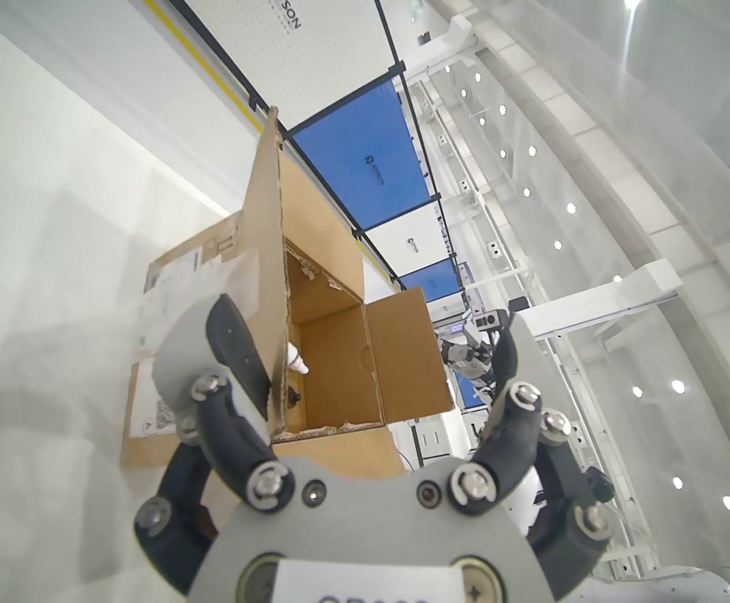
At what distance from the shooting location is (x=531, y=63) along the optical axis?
459.1cm

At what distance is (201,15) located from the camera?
5.270 ft

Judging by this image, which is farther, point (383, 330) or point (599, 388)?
point (599, 388)

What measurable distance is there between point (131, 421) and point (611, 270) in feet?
20.474

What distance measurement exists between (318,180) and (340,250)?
271.8cm

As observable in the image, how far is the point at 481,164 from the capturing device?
610.4 centimetres

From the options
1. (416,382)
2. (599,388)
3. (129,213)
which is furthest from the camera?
(599,388)

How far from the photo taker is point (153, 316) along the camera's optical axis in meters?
0.298

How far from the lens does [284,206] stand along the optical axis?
1.139ft

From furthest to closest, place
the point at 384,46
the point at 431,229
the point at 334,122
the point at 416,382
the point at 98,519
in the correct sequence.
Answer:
the point at 431,229
the point at 334,122
the point at 384,46
the point at 416,382
the point at 98,519

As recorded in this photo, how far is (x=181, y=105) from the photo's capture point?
58.39 inches

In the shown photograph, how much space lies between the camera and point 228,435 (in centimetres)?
6.8

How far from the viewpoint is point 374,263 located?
4.321 meters

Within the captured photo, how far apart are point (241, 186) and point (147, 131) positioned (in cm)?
60.6

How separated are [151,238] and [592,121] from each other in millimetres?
6353

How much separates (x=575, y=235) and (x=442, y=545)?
6.296m

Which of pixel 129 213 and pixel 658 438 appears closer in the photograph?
pixel 129 213

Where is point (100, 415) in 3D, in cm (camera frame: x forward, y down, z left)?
(24.5, 10.9, 26.2)

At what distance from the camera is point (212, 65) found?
72.77 inches

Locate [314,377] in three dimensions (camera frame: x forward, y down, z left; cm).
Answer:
(52.8, 14.5, 10.9)

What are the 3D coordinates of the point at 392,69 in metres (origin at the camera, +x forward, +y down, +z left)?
(2.096, -1.853, -0.163)

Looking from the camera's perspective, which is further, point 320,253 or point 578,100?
point 578,100

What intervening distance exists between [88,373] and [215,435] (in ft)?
0.976
